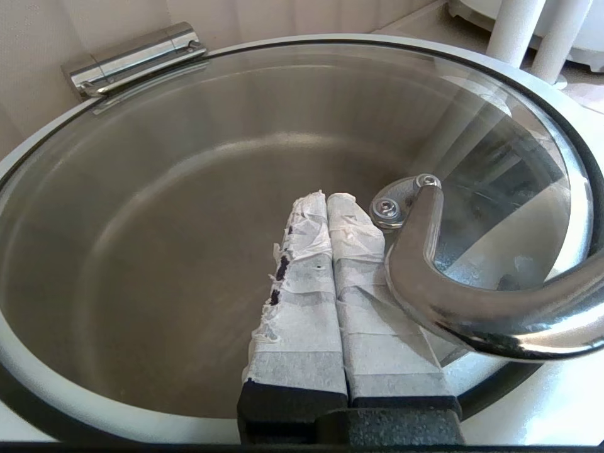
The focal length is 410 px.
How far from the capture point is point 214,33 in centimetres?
39.5

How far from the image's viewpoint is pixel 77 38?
324mm

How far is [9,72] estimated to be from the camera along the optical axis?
30.6cm

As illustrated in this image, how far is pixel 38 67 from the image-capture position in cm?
31.8

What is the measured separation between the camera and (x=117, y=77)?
0.316m

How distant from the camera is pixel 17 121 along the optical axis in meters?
0.325

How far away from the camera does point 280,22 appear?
439mm

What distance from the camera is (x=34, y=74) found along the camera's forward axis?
31.8 cm

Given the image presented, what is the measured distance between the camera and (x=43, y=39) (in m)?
0.310
